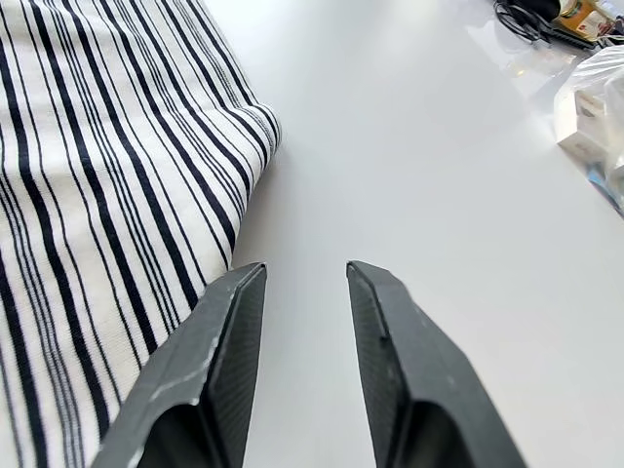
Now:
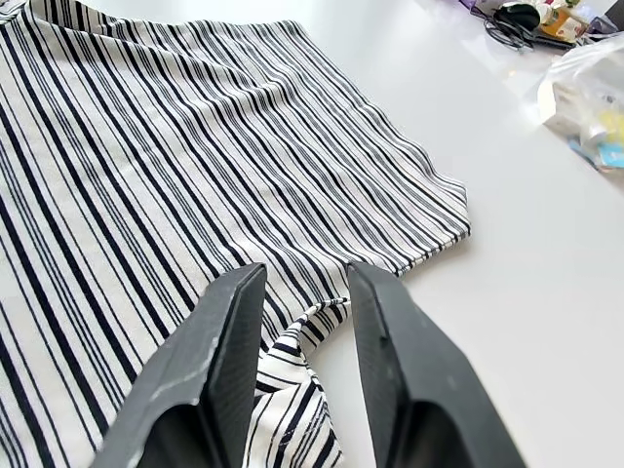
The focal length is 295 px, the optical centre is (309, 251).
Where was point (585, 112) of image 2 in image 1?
[615, 135]
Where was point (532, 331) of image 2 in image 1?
out of view
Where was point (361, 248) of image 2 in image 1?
hidden
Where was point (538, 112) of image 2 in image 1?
[552, 127]
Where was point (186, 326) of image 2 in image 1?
on the gripper
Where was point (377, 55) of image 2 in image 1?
[342, 28]
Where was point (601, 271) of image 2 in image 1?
[621, 381]
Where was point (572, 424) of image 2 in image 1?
out of view
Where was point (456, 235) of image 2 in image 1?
hidden
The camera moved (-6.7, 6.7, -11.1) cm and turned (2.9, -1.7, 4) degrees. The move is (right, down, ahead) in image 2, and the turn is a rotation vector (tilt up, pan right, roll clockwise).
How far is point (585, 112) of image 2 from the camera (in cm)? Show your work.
Match in image 1: (615, 135)
Lens distortion: small
Without the rotation = (615, 135) rotated by (-2.9, 1.7, -4) degrees = (619, 127)
Parallax in x = 619 - 585 = 34 px
Pixels from centre = 619 - 309 = 310 px
Depth = (focal length · move right - pixels from centre · move ahead) / parallax = (295 · (-6.7) - 310 · (-11.1)) / 34 = (-1976.5 - (-3441)) / 34 = 1464.5 / 34 = 43.1 cm
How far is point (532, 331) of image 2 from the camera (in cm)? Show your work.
Match in image 1: out of view, so can't triangulate
Depth ≈ 23.5 cm
